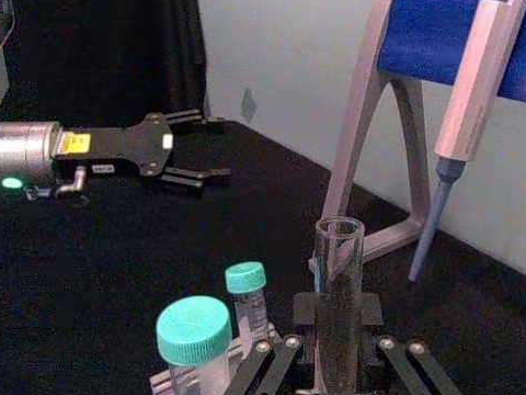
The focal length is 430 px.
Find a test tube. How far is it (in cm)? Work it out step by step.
Location: (332, 305)
Edges: (316, 304), (360, 306)
Size in pixels = sqrt((360 - 316)**2 + (306 - 304)**2) = 44 px
Actual size ~ 1.5 cm
Distance = focal length * actual size / size in pixels = 430 * 1.5 / 44 = 14.7 cm
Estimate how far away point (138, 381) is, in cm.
31.7
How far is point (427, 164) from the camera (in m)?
0.511
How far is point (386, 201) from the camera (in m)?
0.583
